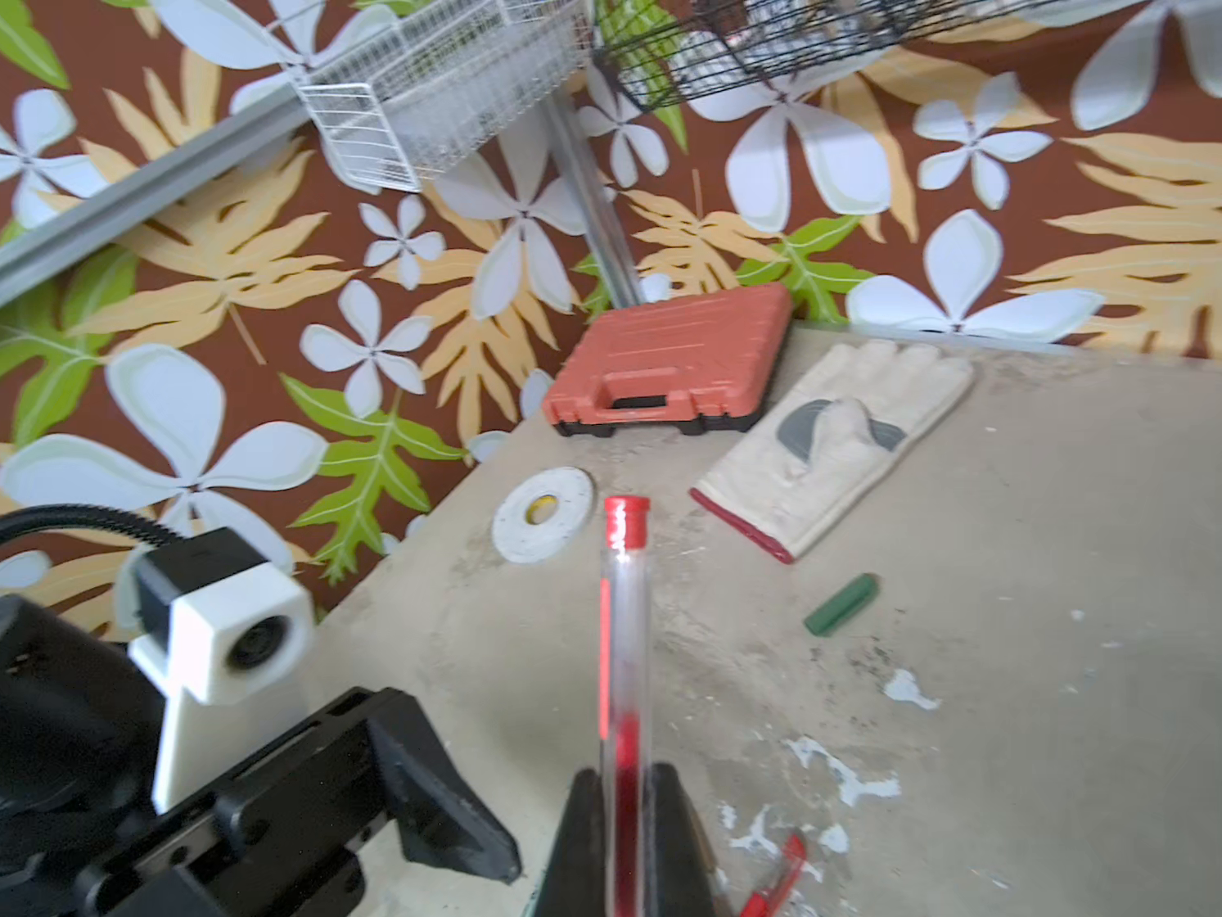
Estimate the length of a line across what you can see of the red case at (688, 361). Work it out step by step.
Actual span ≈ 25.8 cm
Opposite edges: (560, 373), (777, 354)
Apparent span = √((777 − 560)² + (373 − 354)²) = 218 px
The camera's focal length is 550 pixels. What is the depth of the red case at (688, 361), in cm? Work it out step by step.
Depth = focal length × actual span / apparent span = 550 × 25.8 / 218 = 65.1 cm
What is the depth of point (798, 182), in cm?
57.8
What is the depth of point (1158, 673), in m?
0.31
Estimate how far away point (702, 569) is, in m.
0.48
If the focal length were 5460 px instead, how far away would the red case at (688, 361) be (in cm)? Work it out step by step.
Depth = focal length × actual span / apparent span = 5460 × 25.8 / 218 = 646.2 cm
